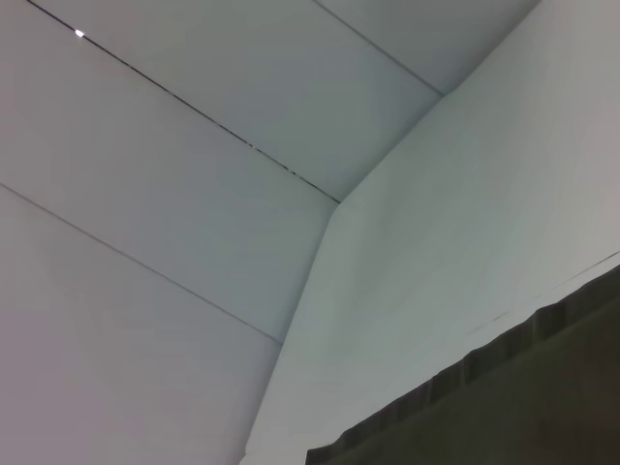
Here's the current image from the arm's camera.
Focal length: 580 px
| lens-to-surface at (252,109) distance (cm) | 120 |
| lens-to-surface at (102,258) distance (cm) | 102 |
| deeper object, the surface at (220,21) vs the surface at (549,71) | surface at (220,21) |
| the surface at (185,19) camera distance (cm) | 109 |
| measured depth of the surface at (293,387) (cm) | 91 |
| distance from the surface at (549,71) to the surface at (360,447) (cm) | 49 |
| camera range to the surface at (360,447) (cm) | 61 |
